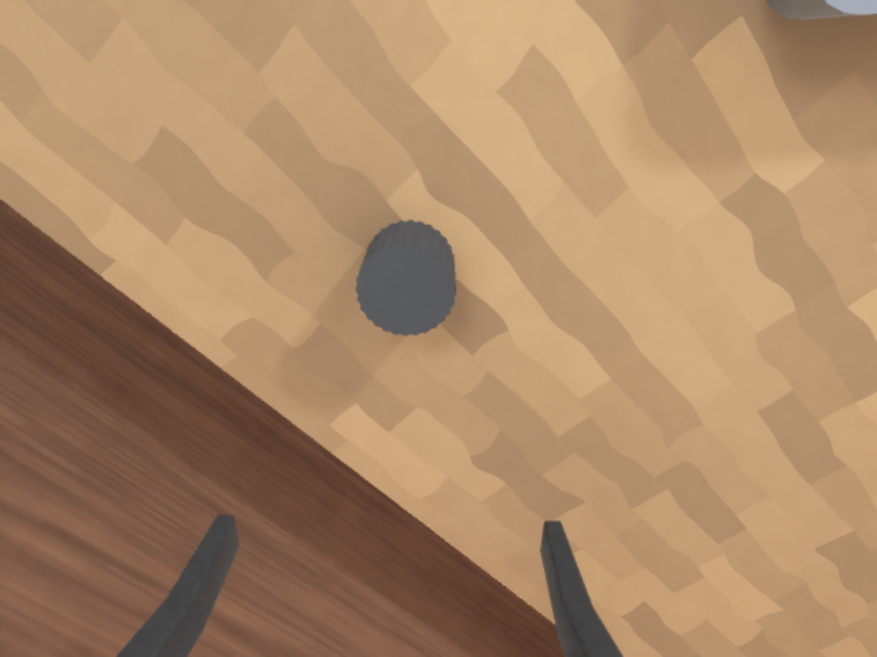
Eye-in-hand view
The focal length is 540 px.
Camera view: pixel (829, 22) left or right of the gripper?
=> right
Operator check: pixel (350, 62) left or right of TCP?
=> left
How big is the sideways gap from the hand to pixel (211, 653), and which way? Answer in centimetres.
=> 10.3 cm to the left
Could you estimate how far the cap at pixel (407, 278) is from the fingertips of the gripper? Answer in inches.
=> ~3.8 in
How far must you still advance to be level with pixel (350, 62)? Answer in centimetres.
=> ~12.0 cm
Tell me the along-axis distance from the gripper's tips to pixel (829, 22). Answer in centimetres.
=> ~11.9 cm
